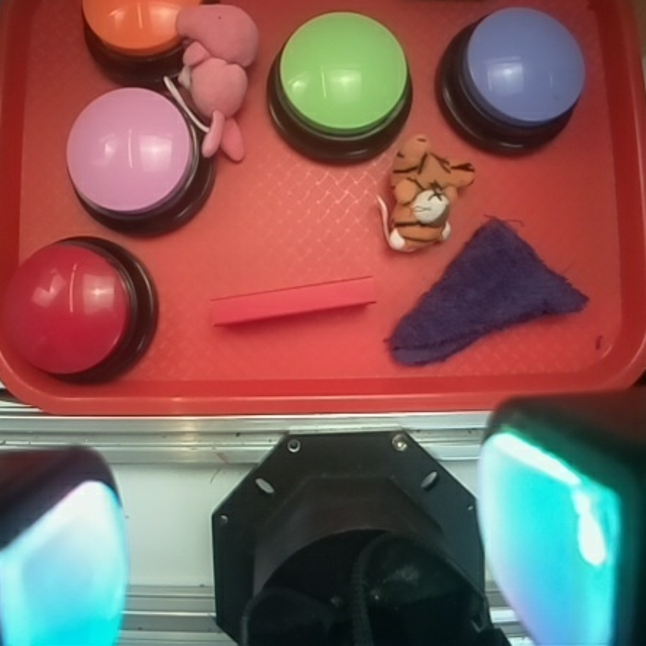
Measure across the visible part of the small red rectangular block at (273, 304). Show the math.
Real size: about 9.1 cm
Edges: (211, 314), (374, 290)
Size in the image = sqrt((374 - 211)^2 + (314 - 290)^2) = 165 px
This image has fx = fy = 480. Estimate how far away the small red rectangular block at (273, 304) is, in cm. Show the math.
Distance from the camera = focal length * real size / size in the image = 480 * 9.1 / 165 = 26.5 cm
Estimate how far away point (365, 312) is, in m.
0.29
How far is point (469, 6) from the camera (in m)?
0.30
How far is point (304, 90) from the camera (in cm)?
26.1
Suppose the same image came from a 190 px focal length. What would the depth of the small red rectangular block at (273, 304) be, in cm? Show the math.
Distance from the camera = focal length * real size / size in the image = 190 * 9.1 / 165 = 10.5 cm
